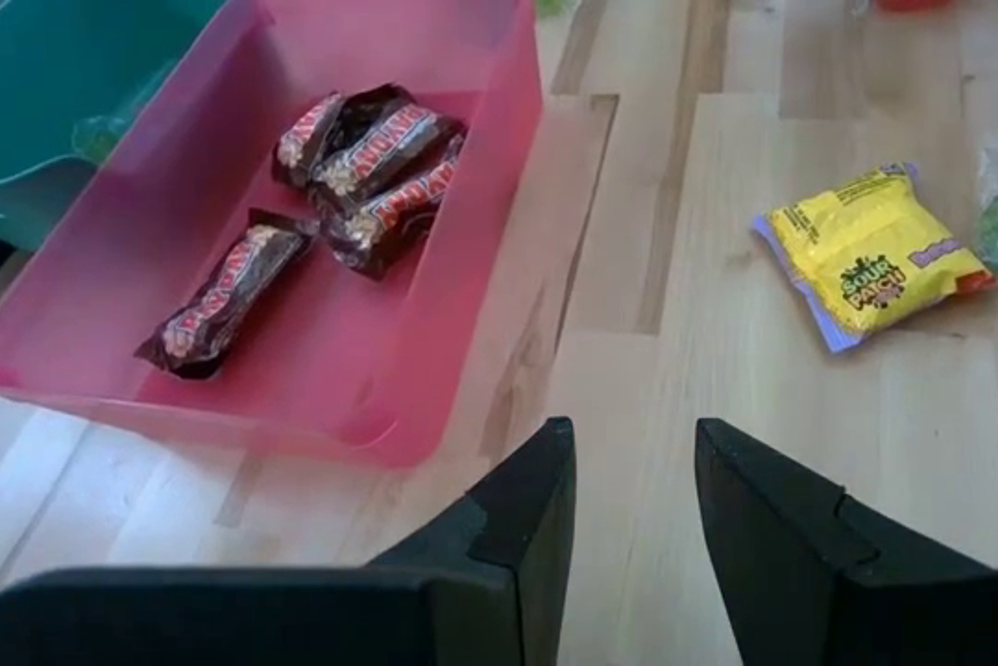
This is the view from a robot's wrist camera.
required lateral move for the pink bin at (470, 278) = left
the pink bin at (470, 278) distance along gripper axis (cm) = 16.4
